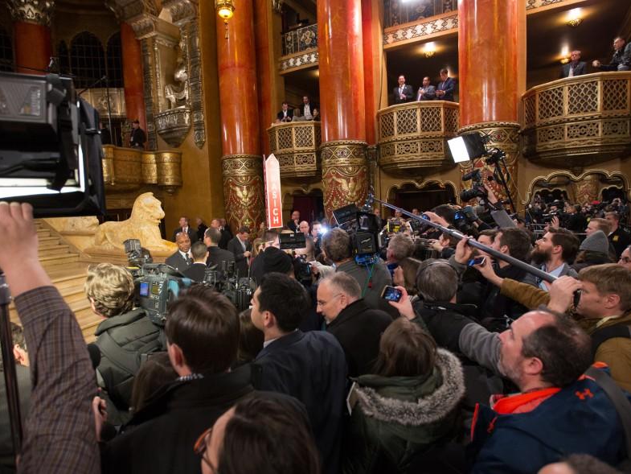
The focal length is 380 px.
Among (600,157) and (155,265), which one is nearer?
(155,265)

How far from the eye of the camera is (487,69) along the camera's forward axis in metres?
7.25

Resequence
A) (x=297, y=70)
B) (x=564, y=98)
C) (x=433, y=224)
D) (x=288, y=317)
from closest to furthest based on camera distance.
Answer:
(x=288, y=317)
(x=433, y=224)
(x=564, y=98)
(x=297, y=70)

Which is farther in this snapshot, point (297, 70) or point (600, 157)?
point (297, 70)

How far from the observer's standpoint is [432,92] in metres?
9.17

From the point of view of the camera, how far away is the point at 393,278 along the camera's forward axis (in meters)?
3.13

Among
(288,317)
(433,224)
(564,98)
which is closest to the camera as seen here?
(288,317)

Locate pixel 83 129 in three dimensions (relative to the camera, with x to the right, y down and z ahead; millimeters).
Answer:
(-618, -286, 1012)

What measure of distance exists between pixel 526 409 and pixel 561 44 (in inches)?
517

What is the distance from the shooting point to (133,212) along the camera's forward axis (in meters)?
7.93

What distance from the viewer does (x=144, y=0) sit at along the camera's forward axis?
1113 cm

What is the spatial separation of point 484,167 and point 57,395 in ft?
24.9

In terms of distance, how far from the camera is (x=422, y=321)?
2051 mm

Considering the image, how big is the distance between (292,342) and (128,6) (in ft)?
44.1

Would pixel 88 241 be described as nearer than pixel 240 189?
Yes

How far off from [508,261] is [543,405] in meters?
1.04

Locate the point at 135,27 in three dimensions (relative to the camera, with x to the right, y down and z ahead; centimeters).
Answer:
(-543, -629, 1150)

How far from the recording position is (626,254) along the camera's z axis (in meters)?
2.56

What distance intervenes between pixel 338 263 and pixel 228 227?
8176 mm

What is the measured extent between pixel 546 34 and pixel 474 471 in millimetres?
12174

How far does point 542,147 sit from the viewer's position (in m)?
7.55

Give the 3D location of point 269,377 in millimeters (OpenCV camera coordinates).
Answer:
(-172, 521, 1428)

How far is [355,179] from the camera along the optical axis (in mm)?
9030
